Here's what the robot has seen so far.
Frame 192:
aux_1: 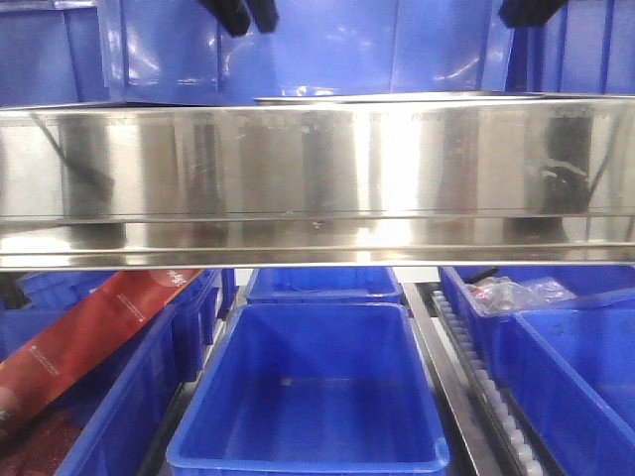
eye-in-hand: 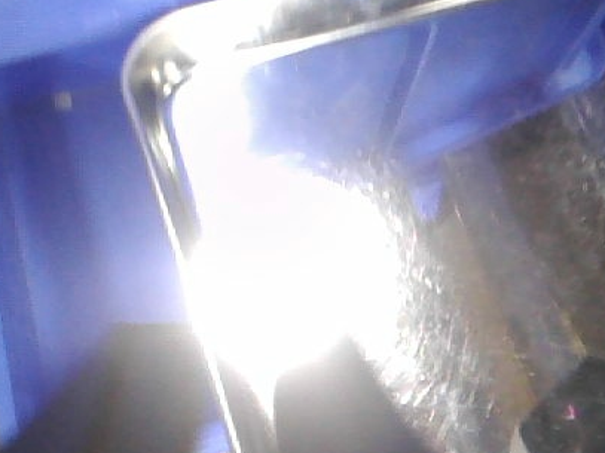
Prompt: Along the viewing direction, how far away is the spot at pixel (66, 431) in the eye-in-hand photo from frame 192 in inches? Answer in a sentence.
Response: The depth is 3.3 inches.

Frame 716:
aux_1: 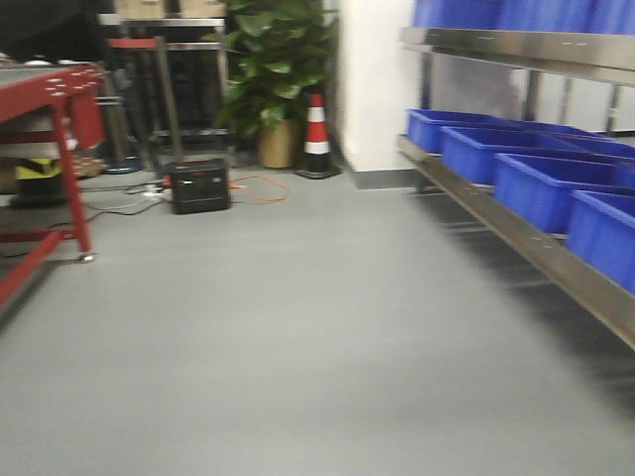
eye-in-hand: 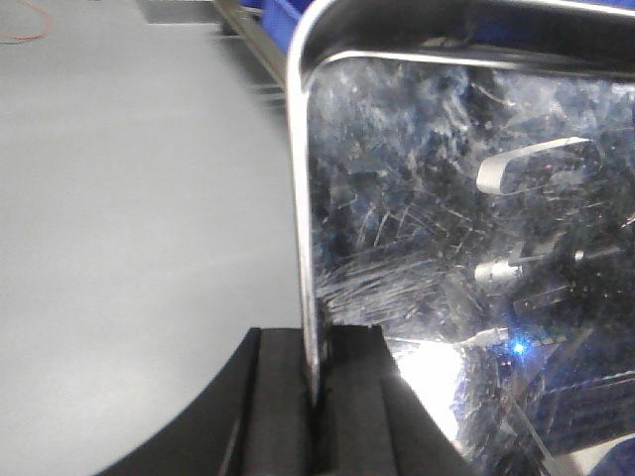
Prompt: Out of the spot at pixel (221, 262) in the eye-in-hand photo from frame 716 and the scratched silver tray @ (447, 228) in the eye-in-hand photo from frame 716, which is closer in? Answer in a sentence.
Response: I'd say the scratched silver tray @ (447, 228) in the eye-in-hand photo from frame 716.

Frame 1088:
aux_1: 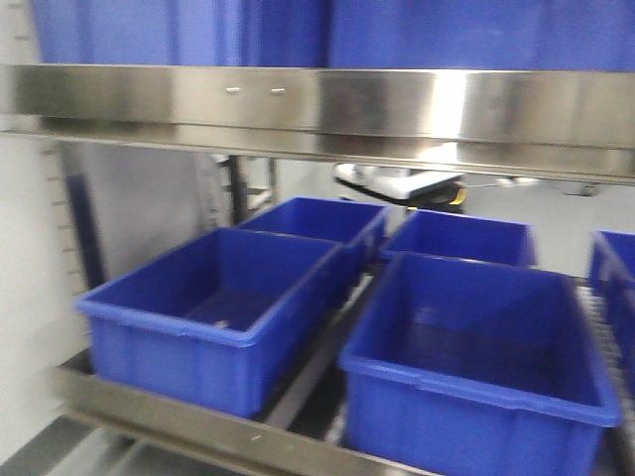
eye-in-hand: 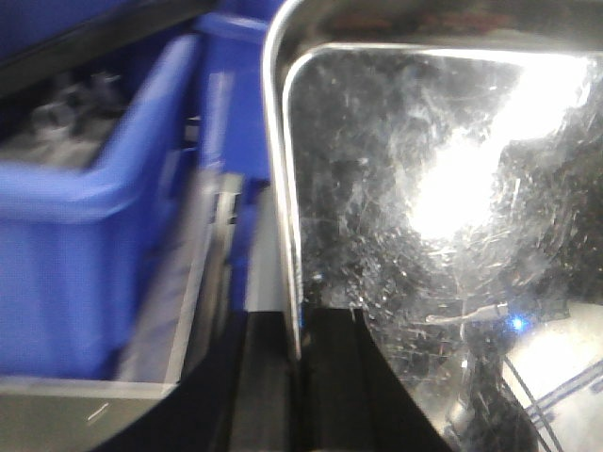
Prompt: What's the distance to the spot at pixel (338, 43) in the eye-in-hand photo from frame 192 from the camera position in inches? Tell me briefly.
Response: About 11.3 inches.

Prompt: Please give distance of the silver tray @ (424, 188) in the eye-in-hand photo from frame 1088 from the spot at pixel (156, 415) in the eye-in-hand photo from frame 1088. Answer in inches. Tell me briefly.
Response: About 4.3 inches.

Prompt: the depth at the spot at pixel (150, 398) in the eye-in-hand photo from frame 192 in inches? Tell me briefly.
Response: Looks like 3.7 inches.

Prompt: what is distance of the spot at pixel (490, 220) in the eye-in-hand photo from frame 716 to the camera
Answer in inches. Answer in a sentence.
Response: I'd estimate 6.6 inches.

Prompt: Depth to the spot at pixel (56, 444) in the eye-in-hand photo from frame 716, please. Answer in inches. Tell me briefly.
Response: Approximately 40.3 inches.

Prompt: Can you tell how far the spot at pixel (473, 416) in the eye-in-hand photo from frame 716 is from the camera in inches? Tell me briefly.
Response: Roughly 6.3 inches.

